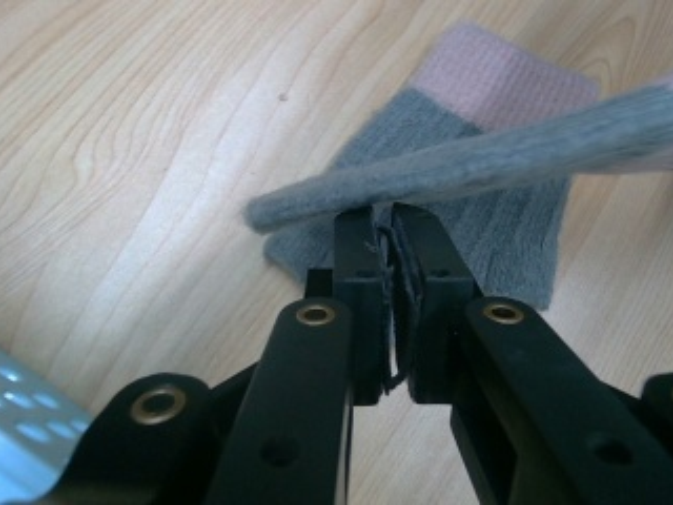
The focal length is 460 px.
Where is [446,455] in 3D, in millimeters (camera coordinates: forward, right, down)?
(172, 42, 77)

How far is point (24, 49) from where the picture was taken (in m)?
0.208

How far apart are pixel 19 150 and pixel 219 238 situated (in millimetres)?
92

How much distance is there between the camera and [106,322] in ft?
0.578

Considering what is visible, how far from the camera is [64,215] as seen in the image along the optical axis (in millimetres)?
187

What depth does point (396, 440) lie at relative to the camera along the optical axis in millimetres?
172

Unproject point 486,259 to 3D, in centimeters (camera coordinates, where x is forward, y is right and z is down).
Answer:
(19.6, 6.5, 0.3)

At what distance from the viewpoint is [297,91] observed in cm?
21.4

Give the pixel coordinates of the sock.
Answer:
[493,158]

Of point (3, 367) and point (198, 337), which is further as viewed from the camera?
point (198, 337)

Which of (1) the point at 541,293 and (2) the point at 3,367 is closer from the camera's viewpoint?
(2) the point at 3,367

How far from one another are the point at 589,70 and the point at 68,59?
255mm

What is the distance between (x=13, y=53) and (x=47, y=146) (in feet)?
0.165

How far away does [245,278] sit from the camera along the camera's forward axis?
186 millimetres

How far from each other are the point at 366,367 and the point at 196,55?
18.8cm

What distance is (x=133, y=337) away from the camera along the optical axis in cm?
17.5

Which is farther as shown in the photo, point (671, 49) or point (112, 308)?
point (671, 49)

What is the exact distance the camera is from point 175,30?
0.716 ft
